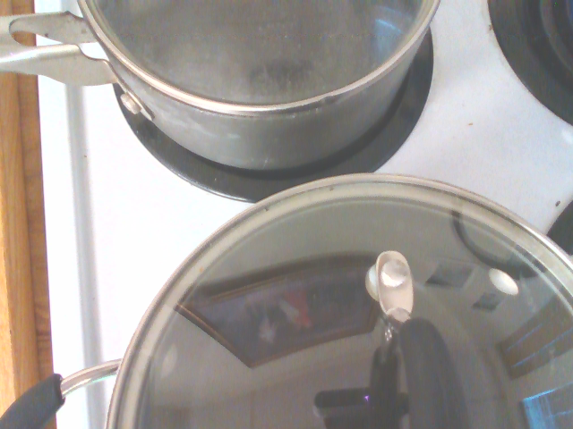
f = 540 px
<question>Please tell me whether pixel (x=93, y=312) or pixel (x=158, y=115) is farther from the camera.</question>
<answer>pixel (x=93, y=312)</answer>
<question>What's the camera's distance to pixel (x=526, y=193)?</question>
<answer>12.7 inches</answer>
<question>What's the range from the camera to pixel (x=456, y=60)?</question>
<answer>13.4 inches</answer>
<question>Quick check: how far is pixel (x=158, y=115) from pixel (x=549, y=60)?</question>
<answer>9.3 inches</answer>
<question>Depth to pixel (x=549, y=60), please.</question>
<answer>13.1 inches</answer>
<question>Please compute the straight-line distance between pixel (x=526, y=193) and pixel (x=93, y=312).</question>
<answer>10.1 inches</answer>
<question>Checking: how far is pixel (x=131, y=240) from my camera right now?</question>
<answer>12.2 inches</answer>
